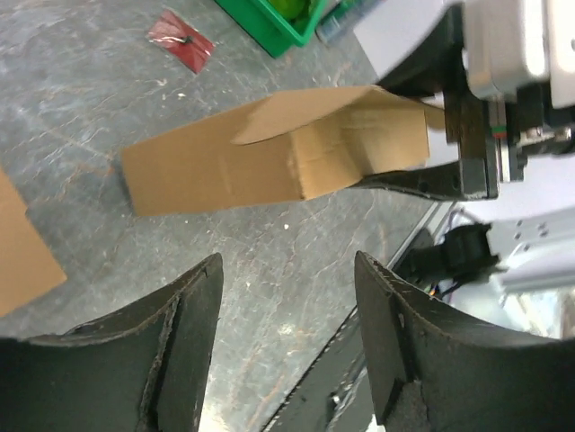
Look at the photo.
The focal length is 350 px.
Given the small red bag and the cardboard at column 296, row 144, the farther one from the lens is the small red bag.
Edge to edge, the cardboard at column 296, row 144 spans 6.0 centimetres.
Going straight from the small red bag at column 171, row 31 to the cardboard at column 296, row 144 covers 33.0 centimetres.
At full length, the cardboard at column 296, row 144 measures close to 30.5 centimetres.
